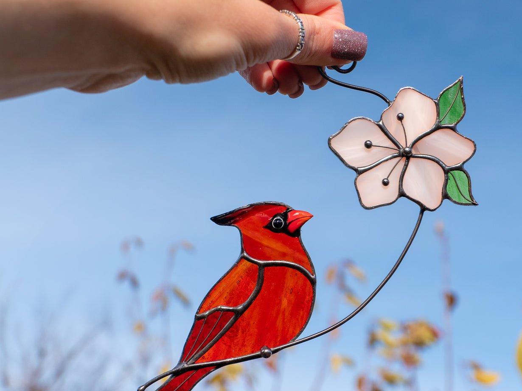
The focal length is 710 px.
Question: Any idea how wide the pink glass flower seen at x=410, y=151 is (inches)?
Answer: ~2.5 inches.

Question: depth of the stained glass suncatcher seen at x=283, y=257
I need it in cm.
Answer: ~32.7 centimeters.

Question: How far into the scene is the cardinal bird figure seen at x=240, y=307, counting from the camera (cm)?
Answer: ~32.0 centimeters.

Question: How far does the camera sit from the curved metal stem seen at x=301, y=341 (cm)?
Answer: ~31.6 centimeters.

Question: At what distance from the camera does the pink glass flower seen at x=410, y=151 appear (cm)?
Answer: ~35.3 centimeters.

